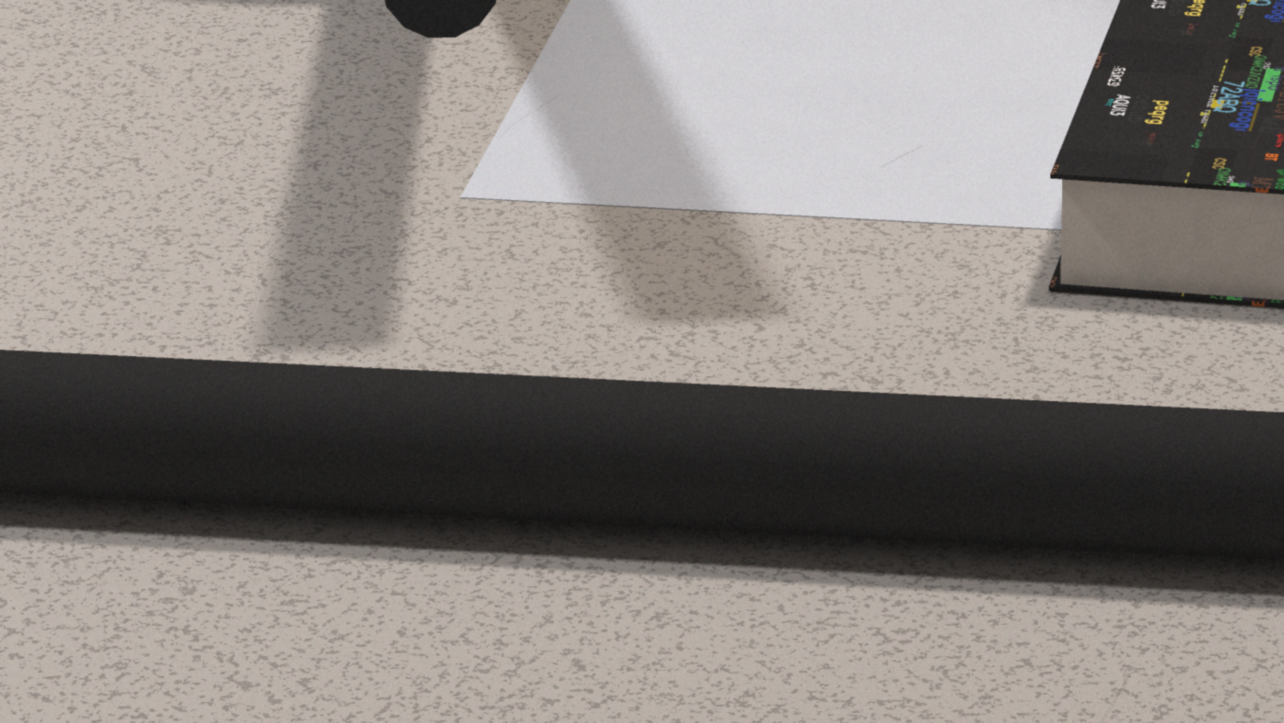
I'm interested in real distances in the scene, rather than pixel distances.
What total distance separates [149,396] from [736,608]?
0.107 metres

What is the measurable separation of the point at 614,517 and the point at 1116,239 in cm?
13.7

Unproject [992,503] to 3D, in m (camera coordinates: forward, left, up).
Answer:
(0.821, -0.058, -0.023)

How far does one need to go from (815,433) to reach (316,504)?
0.087 meters

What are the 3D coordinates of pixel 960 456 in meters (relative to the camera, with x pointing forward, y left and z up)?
(0.821, -0.052, -0.016)

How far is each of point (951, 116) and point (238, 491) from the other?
224 millimetres

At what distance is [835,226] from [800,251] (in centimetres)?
1.4

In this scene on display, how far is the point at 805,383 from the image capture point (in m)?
0.896

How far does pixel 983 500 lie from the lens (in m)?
0.821

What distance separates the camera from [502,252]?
95.3 centimetres

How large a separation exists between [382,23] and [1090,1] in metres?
0.151

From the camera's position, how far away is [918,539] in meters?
0.831

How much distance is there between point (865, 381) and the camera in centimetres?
89.7

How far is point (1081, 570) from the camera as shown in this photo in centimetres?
82.8

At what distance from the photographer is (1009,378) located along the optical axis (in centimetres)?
89.7

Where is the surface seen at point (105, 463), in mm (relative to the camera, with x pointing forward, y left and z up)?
(844, 91, -17)

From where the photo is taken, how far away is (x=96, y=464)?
2.771 ft

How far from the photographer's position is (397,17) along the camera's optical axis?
0.903 metres
